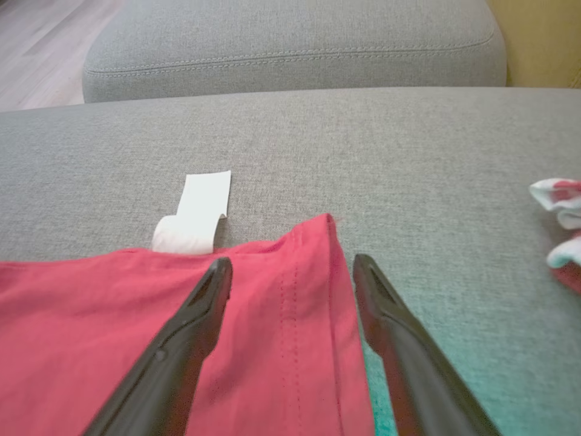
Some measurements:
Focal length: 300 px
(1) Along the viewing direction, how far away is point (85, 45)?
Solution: It's 128.2 centimeters away.
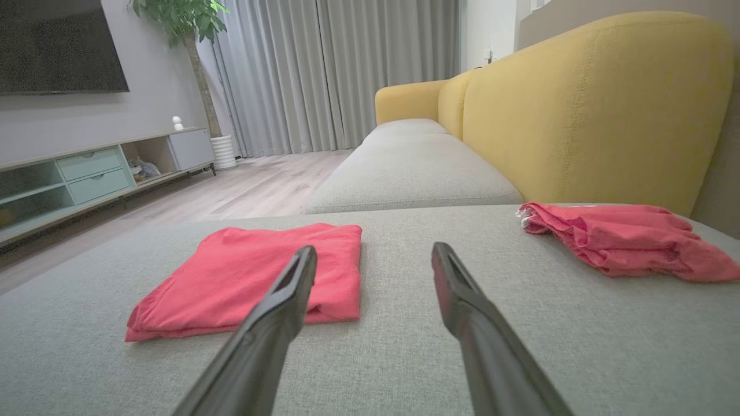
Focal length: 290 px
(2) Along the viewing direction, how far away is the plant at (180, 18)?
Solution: It's 261.7 centimeters away.
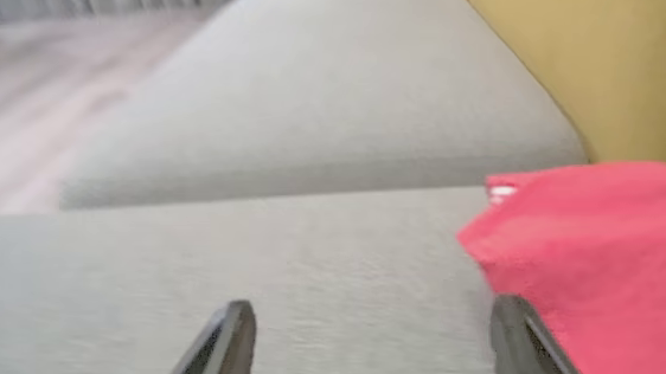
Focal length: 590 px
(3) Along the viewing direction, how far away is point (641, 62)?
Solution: It's 52.1 centimeters away.
